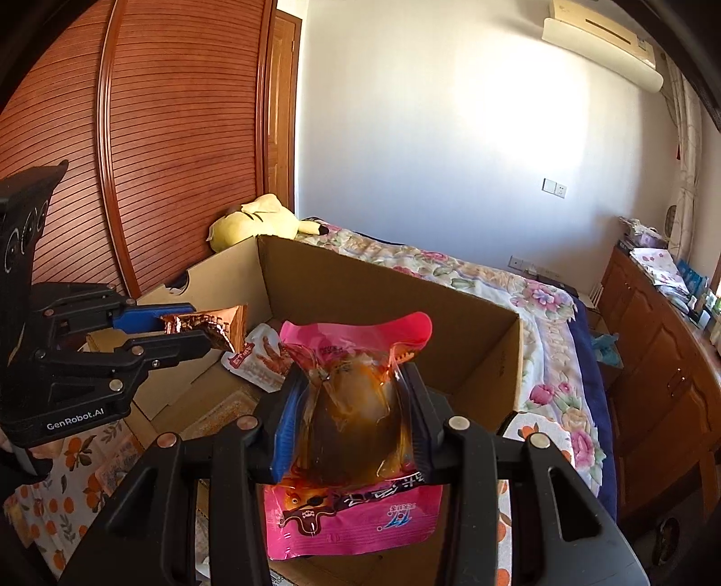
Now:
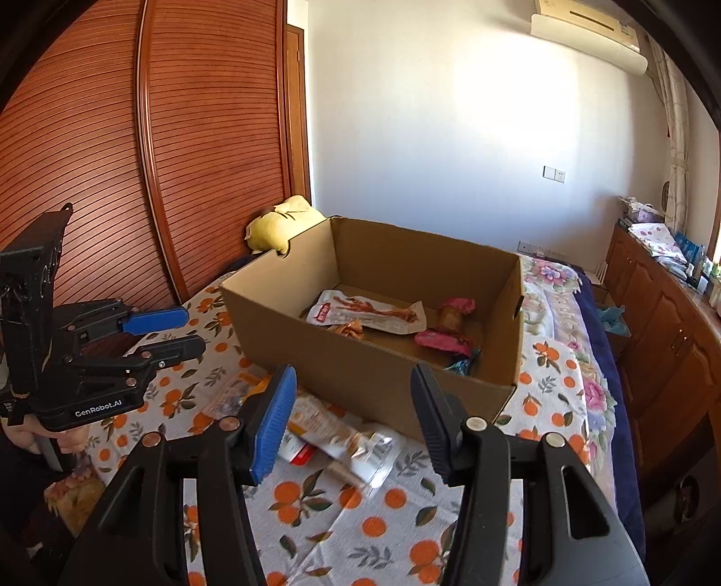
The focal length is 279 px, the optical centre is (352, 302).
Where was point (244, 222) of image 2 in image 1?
[208, 222]
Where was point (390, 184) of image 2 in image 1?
[378, 186]
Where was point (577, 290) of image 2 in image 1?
[571, 317]
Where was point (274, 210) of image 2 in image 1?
[240, 209]
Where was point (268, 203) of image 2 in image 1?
[236, 201]
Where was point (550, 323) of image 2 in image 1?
[540, 359]
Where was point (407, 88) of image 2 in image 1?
[404, 86]
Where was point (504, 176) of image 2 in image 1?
[500, 186]
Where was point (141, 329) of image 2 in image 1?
moved
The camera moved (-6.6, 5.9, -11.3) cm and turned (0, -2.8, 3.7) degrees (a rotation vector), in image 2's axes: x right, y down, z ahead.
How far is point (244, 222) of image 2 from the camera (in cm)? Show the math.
In image 1: (208, 222)
Lens distortion: too large to triangulate
Depth ≈ 104.5 cm
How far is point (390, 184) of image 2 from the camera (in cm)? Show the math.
In image 1: (378, 186)
Lens distortion: too large to triangulate
Depth ≈ 192.4 cm
